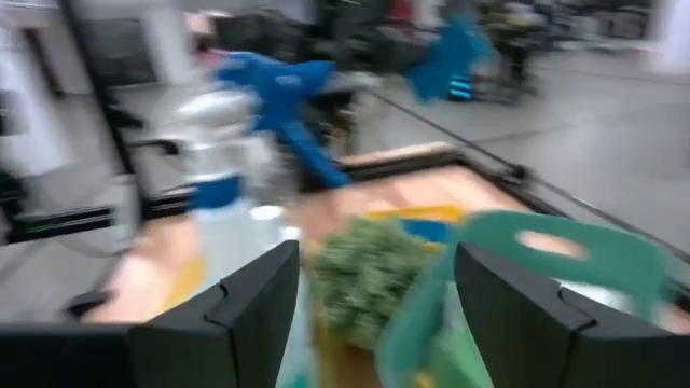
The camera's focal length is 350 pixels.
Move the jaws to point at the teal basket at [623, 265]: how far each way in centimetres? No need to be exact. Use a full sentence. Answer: To point right at the teal basket at [623, 265], I need to shift 26 centimeters to the right and 13 centimeters down.
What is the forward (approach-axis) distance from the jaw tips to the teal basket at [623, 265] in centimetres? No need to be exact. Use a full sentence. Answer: The approach-axis offset between the TCP and the teal basket at [623, 265] is 20 centimeters.
